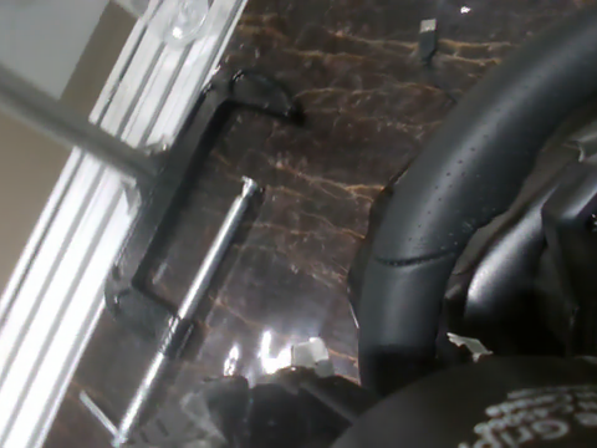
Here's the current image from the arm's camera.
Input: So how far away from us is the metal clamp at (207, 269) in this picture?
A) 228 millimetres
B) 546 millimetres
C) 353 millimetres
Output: B)
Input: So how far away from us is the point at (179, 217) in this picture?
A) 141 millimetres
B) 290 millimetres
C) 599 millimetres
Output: C)
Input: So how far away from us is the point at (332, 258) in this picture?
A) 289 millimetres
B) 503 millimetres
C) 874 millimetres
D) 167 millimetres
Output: B)
